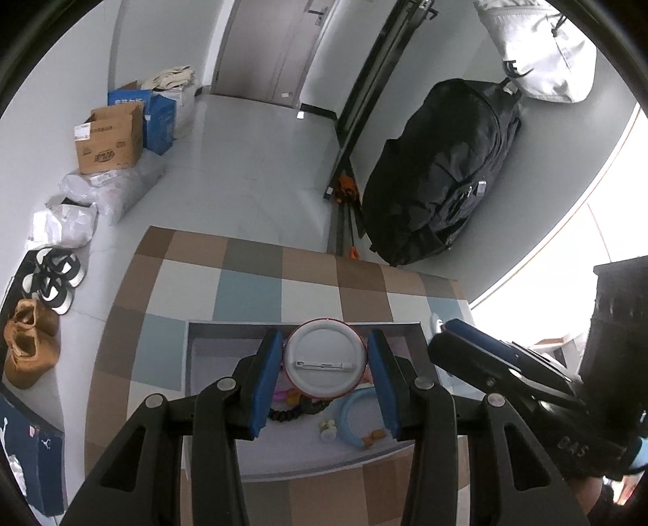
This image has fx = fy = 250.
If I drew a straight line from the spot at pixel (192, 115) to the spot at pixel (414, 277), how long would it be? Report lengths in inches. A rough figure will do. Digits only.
59
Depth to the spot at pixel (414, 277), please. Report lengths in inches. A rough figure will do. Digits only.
13
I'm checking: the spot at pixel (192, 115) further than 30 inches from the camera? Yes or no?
yes
